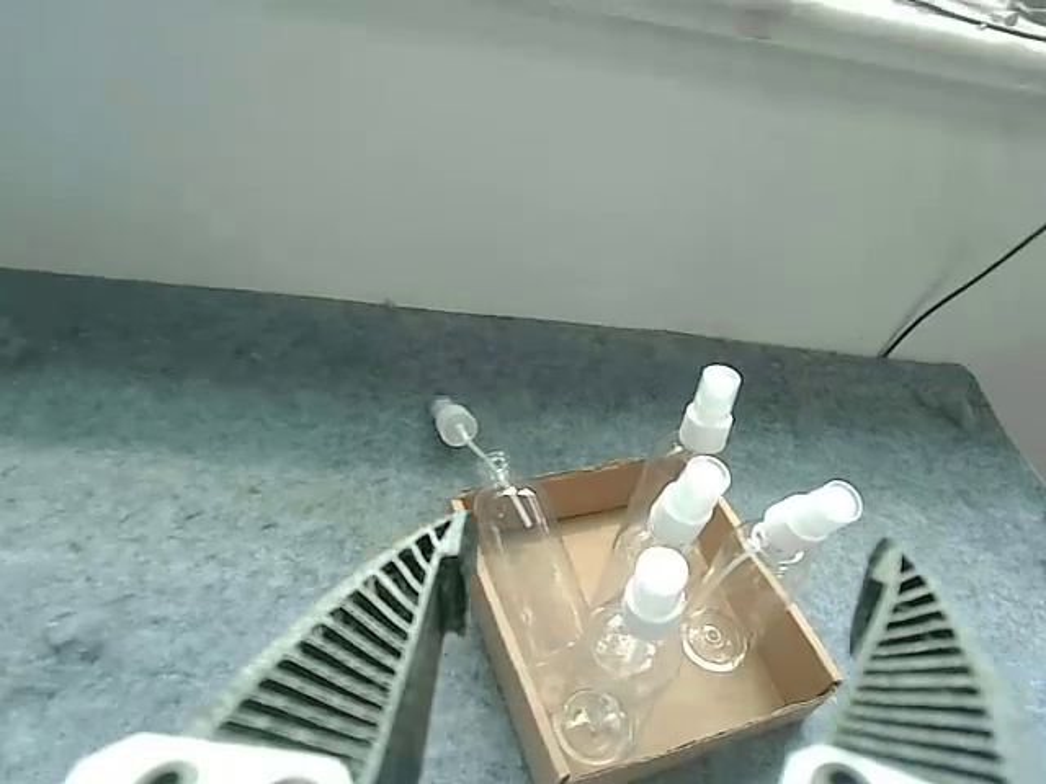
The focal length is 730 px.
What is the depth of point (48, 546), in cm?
36.9
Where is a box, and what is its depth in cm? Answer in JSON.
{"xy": [706, 709], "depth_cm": 37.1}
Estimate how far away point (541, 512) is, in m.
0.372
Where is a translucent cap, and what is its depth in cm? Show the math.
Location: (455, 423)
Endpoints: (433, 403), (470, 440)
Apparent size = sqrt((470 - 433)**2 + (440 - 403)**2) = 52 px
Actual size ~ 3.3 cm
Distance from the camera = focal length * actual size / apparent size = 730 * 3.3 / 52 = 46.3 cm
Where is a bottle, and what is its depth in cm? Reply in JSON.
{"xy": [736, 603], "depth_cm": 37.8}
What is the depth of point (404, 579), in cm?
10.9
